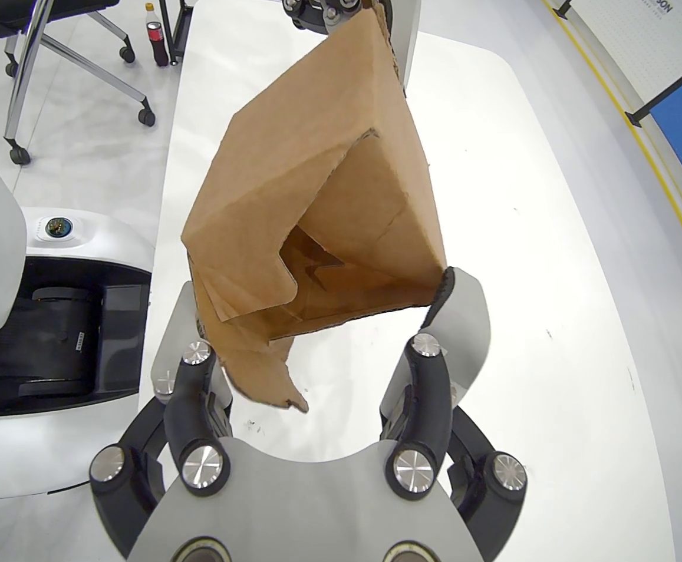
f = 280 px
The range from the camera to the point at (22, 530) is 53.8 centimetres.
The real-world distance between the point at (210, 452) and the point at (22, 530) is approximately 104.0 centimetres.
The point at (243, 281) appears at a camera distance of 9.7 centimetres.
A straight line from the point at (603, 115) to the point at (540, 465) would be 267.2 centimetres long.
The point at (537, 482) lies at a distance from the point at (243, 281) of about 37.7 centimetres.
Of the pair the point at (210, 452) and the point at (537, 482), the one farther out is the point at (537, 482).
For the point at (540, 465) versus the point at (603, 115), closer to the camera is the point at (540, 465).
Measured from the camera, the point at (361, 325) is 29.8 centimetres away.
